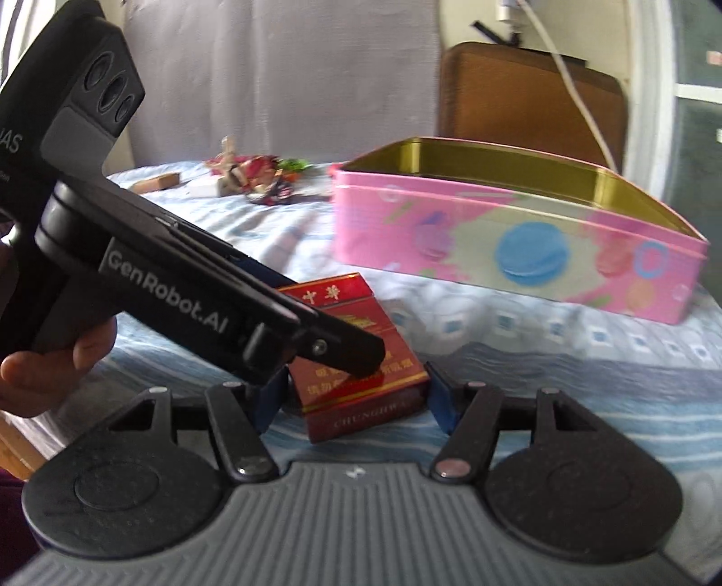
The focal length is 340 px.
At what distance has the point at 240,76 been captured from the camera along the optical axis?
0.534 meters

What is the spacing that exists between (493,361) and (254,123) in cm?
62.4

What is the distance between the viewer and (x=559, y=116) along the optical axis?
1.429ft

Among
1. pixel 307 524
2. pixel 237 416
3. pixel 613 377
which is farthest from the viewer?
pixel 613 377

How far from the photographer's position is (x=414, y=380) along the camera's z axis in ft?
0.374

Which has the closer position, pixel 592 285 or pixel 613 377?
pixel 613 377

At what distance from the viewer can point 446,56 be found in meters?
0.440

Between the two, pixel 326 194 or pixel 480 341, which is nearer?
pixel 480 341

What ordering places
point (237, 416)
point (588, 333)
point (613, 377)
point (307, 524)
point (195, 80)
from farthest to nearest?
point (195, 80), point (588, 333), point (613, 377), point (237, 416), point (307, 524)

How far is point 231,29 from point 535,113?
587 millimetres

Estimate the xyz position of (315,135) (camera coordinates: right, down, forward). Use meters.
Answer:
(-0.072, -0.295, 0.579)

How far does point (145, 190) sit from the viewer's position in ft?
1.563

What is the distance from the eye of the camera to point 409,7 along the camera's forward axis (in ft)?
1.357

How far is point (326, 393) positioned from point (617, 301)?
8.02 inches

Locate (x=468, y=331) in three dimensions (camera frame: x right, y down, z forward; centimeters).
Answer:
(6.6, 2.3, 18.5)

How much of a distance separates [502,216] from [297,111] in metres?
0.514

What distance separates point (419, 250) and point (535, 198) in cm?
8.3

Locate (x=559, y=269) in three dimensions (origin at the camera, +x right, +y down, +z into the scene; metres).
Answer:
(0.131, -0.014, 0.186)

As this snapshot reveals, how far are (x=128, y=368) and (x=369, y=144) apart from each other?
541mm

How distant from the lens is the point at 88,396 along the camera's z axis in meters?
0.134

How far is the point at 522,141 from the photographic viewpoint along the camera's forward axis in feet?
1.569

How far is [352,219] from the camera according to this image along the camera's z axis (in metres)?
0.223

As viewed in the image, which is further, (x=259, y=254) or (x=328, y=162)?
(x=328, y=162)
